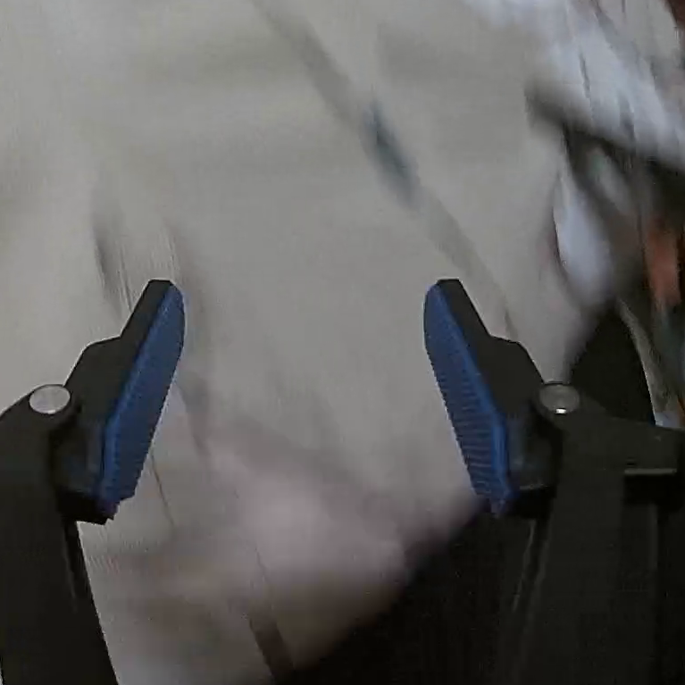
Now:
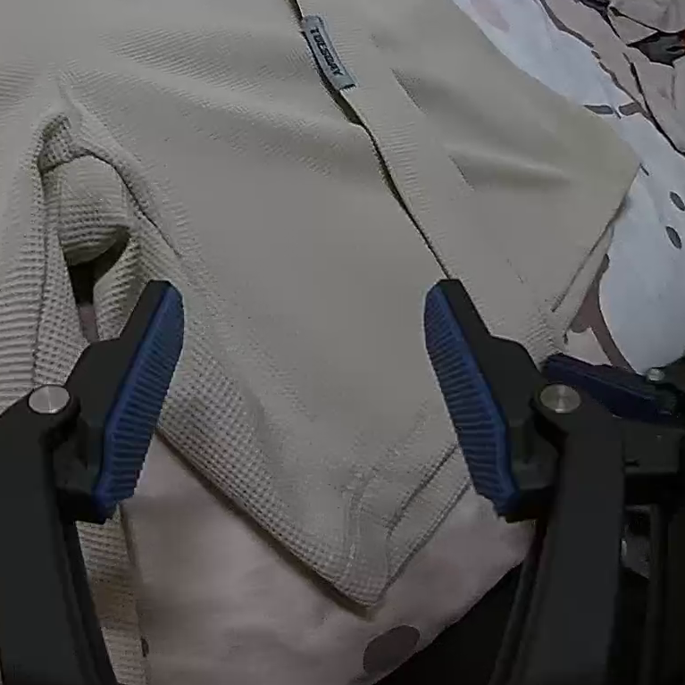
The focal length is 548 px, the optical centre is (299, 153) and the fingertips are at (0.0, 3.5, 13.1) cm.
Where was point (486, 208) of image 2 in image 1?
[462, 172]
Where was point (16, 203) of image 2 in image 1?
[67, 276]
